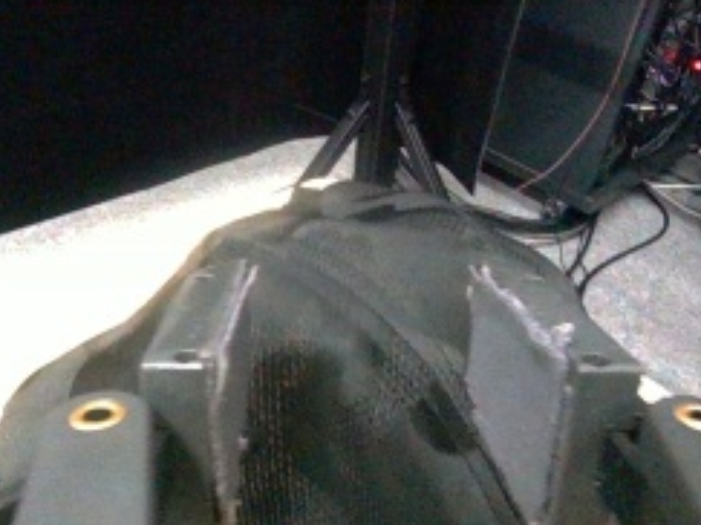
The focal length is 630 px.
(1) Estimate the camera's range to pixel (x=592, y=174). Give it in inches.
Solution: approx. 61.3 inches
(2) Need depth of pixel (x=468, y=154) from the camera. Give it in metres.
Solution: approx. 1.614 metres
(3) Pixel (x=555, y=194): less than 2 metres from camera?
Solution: yes
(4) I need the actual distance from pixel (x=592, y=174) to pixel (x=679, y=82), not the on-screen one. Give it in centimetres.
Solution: approx. 44.9 centimetres
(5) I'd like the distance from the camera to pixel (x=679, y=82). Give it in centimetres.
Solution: approx. 175.9 centimetres
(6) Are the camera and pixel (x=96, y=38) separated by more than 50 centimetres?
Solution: yes
